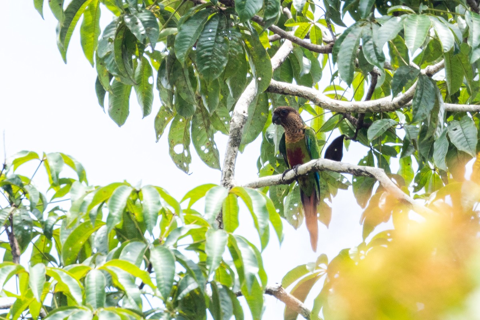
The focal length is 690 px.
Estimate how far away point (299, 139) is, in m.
1.847
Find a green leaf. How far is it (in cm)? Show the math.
Location: (212, 48)
Edges: (207, 83), (217, 14)
Size in the image = √((217 - 207)² + (83 - 14)²) = 70 px
True size ≈ 10.8 cm
Depth = focal length × true size / size in the image = 690 × 10.8 / 70 = 106.5 cm
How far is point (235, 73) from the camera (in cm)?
114.0
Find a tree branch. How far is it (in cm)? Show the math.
Location: (341, 169)
Edges: (243, 185), (435, 213)
Size in the image = √((435 - 243)² + (213 - 185)²) = 194 px
True size ≈ 31.5 cm
Depth = focal length × true size / size in the image = 690 × 31.5 / 194 = 112.0 cm
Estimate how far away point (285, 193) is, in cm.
148.8
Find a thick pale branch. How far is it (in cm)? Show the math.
Location: (362, 105)
Edges: (267, 89), (478, 106)
Size in the image = √((478 - 267)² + (106 - 89)²) = 212 px
True size ≈ 38.9 cm
Depth = focal length × true size / size in the image = 690 × 38.9 / 212 = 126.6 cm
